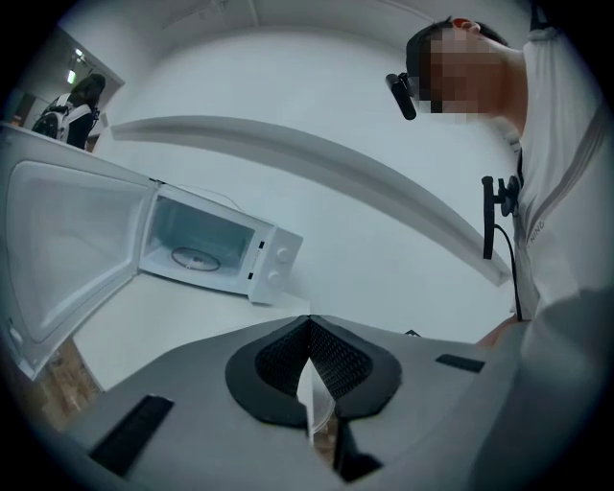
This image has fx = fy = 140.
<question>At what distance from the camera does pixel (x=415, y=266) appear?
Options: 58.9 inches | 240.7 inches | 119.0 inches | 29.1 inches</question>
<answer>29.1 inches</answer>
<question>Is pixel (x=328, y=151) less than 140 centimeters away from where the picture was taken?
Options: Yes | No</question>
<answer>Yes</answer>
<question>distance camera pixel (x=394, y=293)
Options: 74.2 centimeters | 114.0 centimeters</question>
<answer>74.2 centimeters</answer>
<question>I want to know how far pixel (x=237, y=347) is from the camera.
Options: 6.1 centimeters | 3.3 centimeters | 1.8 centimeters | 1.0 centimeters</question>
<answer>6.1 centimeters</answer>
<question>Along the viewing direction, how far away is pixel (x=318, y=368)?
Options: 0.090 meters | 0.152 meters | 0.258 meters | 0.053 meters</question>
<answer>0.090 meters</answer>
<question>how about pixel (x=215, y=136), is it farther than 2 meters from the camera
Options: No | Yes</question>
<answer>No</answer>
